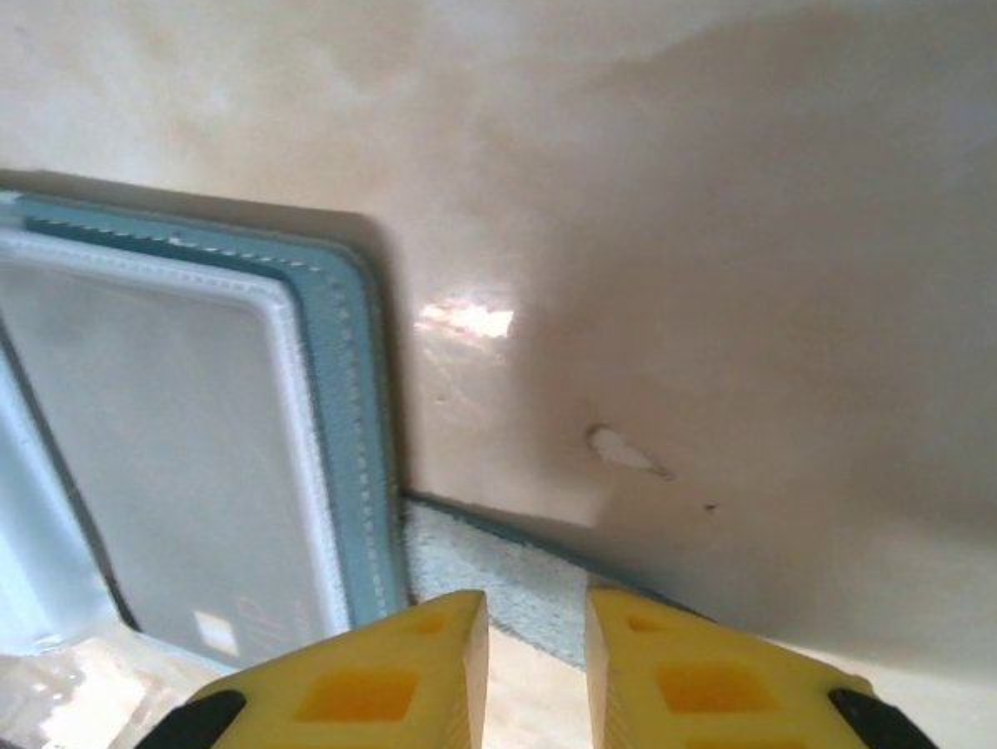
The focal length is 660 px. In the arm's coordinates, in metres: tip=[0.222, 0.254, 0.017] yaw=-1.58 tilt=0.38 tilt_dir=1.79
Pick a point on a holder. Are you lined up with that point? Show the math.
Holder: at (359, 399)
Going straight down, the gripper lands at: (553, 587)
Offset right in the picture: about -0.026 m
Offset up in the picture: about 0.031 m
Picture right, in the arm's axes = (cos(yaw), sin(yaw)) = (cos(-1.58), sin(-1.58)) = (-0.009, -1.000)
Picture up, in the arm's axes = (-sin(yaw), cos(yaw)) = (1.000, -0.009)
Move = offset right * picture right + offset up * picture up = -0.026 * (-0.009, -1.000) + 0.031 * (1.000, -0.009) = (0.031, 0.026) m
Target = tip + move = (0.222, 0.254) + (0.031, 0.026) = (0.253, 0.280) m
Length of the move = sqrt(0.031^2 + 0.026^2) = 0.040 m
Lined up (within 0.02 m)? 0.040 >= 0.02, so no
